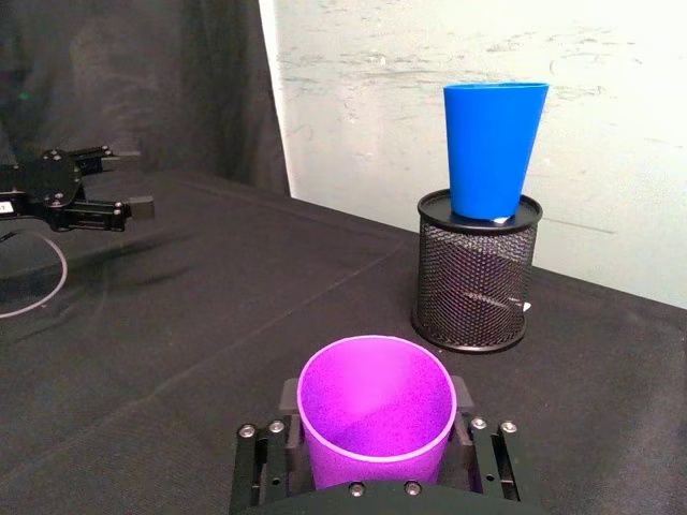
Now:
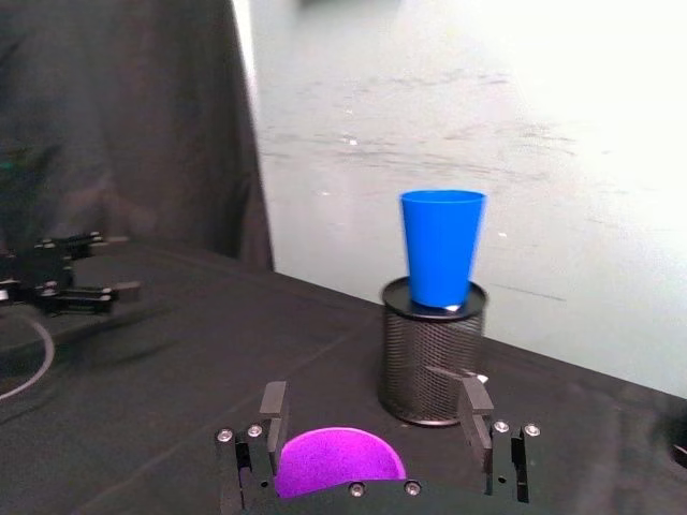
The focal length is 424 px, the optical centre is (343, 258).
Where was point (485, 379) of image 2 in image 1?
[529, 306]
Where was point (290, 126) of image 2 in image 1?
[314, 45]
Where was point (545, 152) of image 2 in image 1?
[605, 61]
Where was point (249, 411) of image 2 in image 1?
[273, 333]
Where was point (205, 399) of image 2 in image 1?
[226, 321]
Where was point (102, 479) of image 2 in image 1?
[121, 395]
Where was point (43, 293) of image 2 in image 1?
[51, 204]
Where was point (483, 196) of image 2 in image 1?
[546, 85]
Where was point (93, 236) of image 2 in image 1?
[103, 150]
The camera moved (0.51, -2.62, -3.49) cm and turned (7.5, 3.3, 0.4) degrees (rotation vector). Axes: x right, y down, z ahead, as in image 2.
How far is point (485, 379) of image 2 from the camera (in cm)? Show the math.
Same point in image 1: (529, 306)
Lens distortion: small
Without the rotation = (529, 306) rotated by (-7.5, -3.3, -0.4) degrees = (505, 360)
Disparity in x = 505 - 485 = 20 px
Pixels from centre = 505 - 343 = 162 px
Depth = (focal length * move right - pixels from centre * move ahead) / disparity = (424 * 0.51 - 162 * (-3.49)) / 20 = (216.24 - (-565.38)) / 20 = 781.62 / 20 = 39.1 cm
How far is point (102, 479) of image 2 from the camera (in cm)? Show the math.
Same point in image 1: (121, 395)
Lens distortion: small
Without the rotation = (121, 395) rotated by (-7.5, -3.3, -0.4) degrees = (77, 467)
Disparity in x = 77 - 102 = -25 px
Pixels from centre = 77 - 343 = -266 px
Depth = (focal length * move right - pixels from centre * move ahead) / disparity = (424 * 0.51 - (-266) * (-3.49)) / (-25) = (216.24 - 928.34) / (-25) = -712.1 / (-25) = 28.5 cm
